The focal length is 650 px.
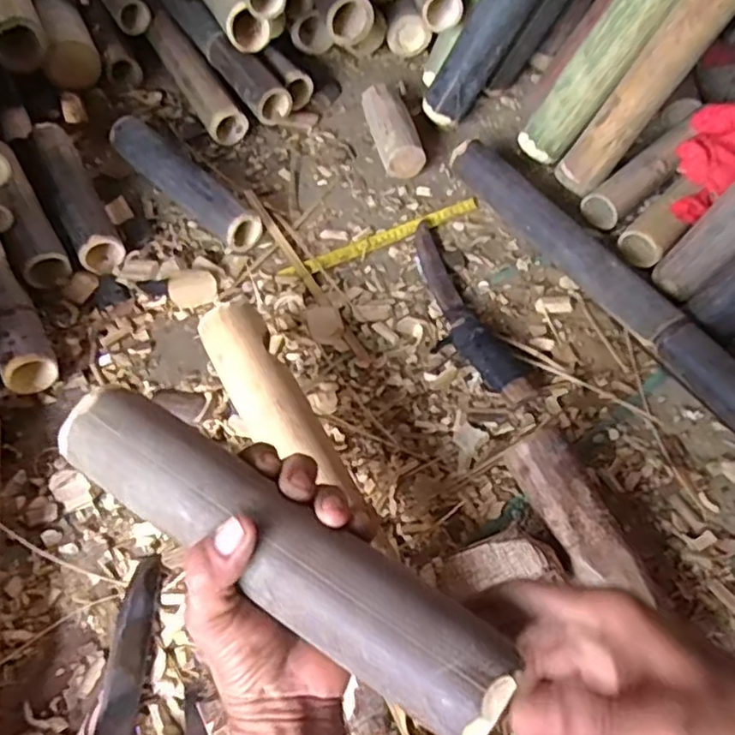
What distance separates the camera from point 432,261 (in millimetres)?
831

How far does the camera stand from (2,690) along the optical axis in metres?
0.563

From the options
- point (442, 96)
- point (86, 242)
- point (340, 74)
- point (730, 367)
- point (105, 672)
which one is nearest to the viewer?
point (105, 672)

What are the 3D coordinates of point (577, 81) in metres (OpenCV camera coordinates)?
(0.274, -0.372, 0.844)

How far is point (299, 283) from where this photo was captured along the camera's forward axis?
0.819 metres

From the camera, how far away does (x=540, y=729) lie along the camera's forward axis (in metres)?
0.270

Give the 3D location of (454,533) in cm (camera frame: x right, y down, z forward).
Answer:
(8.8, 16.7, 65.5)

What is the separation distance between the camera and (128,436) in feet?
1.122

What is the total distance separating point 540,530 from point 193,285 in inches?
19.29

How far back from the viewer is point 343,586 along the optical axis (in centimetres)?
30.9

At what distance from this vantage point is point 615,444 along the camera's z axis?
707mm

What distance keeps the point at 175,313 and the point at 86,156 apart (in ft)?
1.045

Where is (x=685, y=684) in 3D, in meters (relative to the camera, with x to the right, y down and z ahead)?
(0.138, 0.137, 0.282)

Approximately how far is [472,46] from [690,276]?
42.0 centimetres

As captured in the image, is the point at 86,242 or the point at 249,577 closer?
the point at 249,577

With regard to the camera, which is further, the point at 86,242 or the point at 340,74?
the point at 340,74

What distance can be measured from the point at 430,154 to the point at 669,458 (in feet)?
1.776

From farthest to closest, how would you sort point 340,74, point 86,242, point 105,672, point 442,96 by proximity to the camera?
point 340,74 > point 442,96 > point 86,242 > point 105,672

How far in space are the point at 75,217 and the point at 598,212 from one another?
66.6 cm

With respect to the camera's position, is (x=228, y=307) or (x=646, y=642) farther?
(x=228, y=307)

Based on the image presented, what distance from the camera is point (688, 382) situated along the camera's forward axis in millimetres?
722

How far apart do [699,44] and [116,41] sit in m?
0.807

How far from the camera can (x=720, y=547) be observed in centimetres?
64.4
